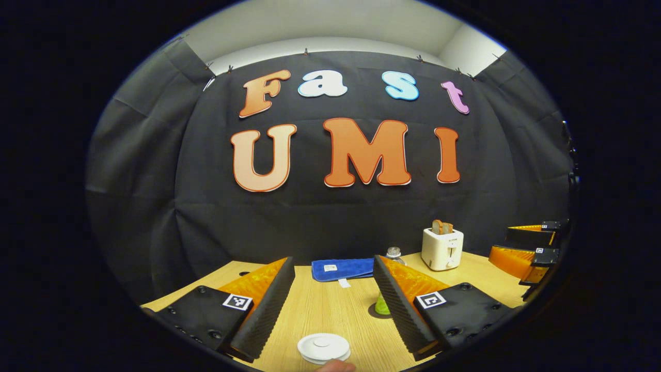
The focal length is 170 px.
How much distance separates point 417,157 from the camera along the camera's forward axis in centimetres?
63.9

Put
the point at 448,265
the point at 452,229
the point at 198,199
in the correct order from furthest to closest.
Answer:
the point at 198,199 > the point at 452,229 > the point at 448,265

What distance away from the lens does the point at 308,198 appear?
2.160ft

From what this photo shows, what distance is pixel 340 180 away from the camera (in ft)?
2.146

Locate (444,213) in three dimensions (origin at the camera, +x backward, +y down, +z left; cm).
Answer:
(-63.3, 13.2, -52.6)

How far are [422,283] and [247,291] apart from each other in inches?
4.71

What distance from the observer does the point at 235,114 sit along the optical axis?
0.643 meters

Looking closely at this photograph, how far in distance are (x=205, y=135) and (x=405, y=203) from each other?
3.293ft

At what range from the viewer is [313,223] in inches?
26.00

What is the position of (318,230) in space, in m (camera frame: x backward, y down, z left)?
(-0.662, 0.197, 0.052)

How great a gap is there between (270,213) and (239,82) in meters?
0.837

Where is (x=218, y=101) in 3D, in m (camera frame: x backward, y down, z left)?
(-0.621, -0.538, 0.614)

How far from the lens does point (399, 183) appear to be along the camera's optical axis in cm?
64.1

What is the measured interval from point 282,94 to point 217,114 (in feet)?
1.202

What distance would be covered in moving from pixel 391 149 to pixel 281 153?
45.8cm

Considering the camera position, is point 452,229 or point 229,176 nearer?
point 452,229

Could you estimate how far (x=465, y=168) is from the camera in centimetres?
62.7

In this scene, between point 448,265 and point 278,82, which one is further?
point 278,82

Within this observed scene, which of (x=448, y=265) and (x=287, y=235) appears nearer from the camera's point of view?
(x=448, y=265)

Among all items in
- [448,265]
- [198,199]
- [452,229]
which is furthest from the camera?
[198,199]

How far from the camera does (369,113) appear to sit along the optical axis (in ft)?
2.171

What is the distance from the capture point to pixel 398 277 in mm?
101

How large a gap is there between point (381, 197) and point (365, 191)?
2.92 inches
